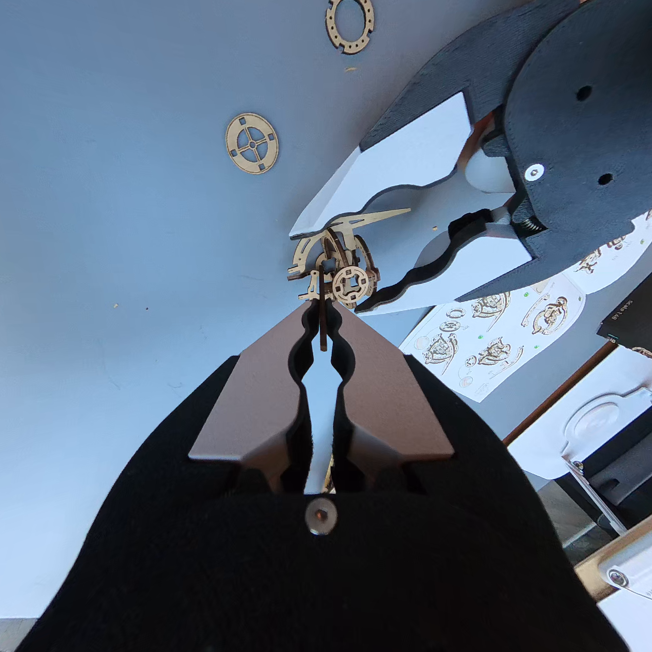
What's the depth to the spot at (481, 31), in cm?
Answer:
That's 8.6 cm.
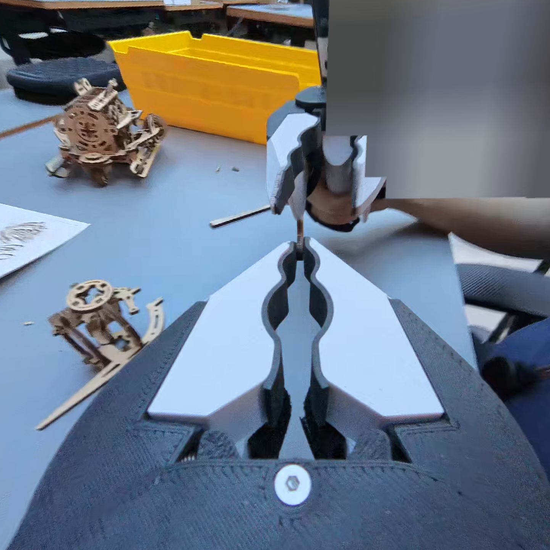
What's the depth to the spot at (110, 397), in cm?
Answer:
That's 7.2 cm.
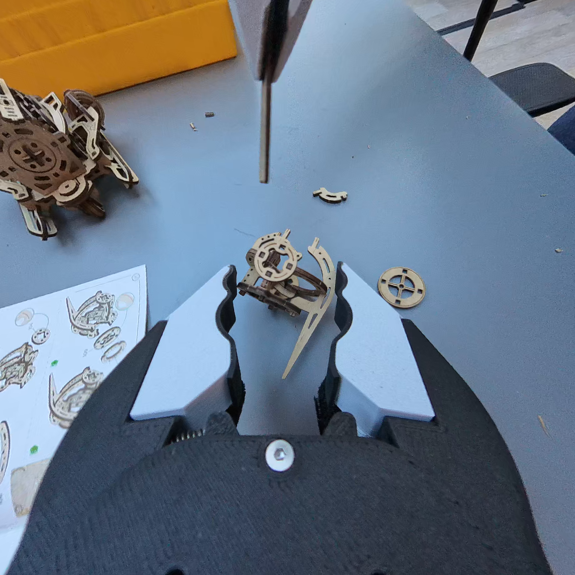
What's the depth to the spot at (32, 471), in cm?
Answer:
That's 13.8 cm.
